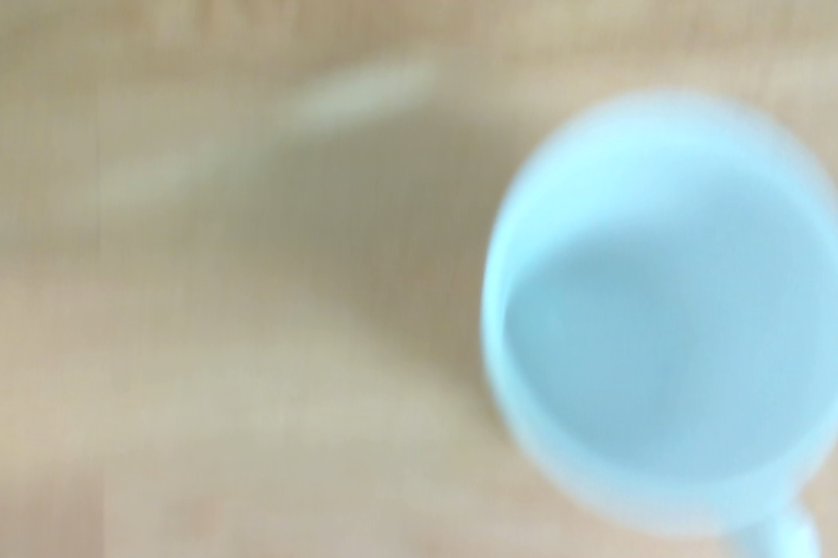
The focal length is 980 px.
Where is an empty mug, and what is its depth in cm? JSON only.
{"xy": [667, 318], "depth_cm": 30.4}
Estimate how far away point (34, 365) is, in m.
0.304
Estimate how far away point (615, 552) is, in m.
0.300
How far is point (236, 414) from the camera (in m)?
0.303
